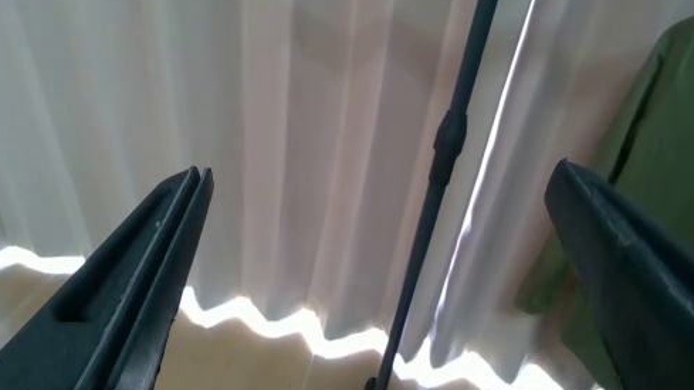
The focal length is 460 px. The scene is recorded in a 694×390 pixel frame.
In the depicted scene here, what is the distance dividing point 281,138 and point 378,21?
12.10 inches

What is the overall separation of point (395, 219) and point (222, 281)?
0.538m

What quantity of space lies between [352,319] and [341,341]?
0.276 feet

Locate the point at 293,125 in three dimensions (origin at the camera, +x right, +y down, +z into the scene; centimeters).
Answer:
(-11.0, -13.9, 92.8)

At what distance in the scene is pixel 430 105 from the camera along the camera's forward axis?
87.7cm

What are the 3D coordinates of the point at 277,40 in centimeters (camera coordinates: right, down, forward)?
(-12.9, -28.2, 84.8)

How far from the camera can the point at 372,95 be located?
85.2 centimetres

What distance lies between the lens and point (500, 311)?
3.607ft

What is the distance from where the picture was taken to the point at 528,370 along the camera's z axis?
3.961 ft

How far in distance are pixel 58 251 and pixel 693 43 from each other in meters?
1.574

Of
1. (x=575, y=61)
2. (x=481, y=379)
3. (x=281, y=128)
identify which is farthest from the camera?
(x=481, y=379)

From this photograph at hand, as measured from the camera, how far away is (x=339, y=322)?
47.67 inches

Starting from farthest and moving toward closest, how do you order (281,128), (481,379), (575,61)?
(481,379)
(281,128)
(575,61)

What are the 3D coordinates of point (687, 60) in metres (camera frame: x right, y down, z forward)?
(0.433, -0.172, 0.598)

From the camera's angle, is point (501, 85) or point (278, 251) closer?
point (501, 85)

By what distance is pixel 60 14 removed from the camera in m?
0.920

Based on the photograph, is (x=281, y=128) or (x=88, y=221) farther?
(x=88, y=221)

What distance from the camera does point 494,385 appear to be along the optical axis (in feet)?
3.917

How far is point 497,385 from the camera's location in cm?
119.3

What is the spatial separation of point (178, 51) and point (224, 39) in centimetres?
9.5

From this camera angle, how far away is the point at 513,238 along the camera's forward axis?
97.2cm

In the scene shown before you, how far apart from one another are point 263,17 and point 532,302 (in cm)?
81.0

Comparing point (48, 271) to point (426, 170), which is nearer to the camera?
point (426, 170)
